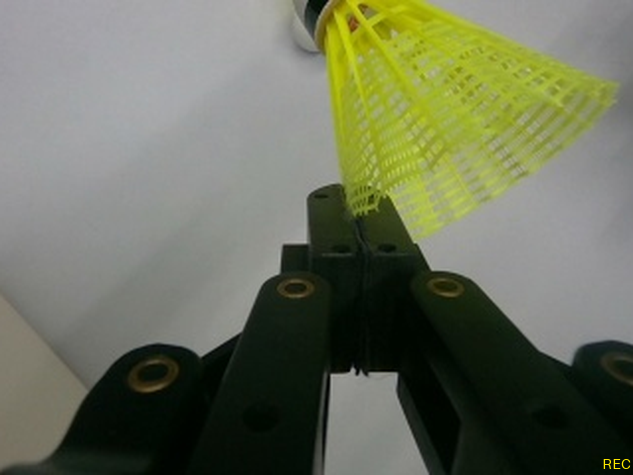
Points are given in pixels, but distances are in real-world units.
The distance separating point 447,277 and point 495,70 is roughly four centimetres.
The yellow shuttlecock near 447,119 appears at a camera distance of nine centimetres.
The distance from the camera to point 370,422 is twenty-two centimetres.
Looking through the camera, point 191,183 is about twenty-four centimetres away.
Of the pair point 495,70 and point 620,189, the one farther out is point 620,189.
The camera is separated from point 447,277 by eight centimetres.
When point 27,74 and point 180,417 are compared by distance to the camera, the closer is point 180,417.
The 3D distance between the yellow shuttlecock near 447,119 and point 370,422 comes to eighteen centimetres.
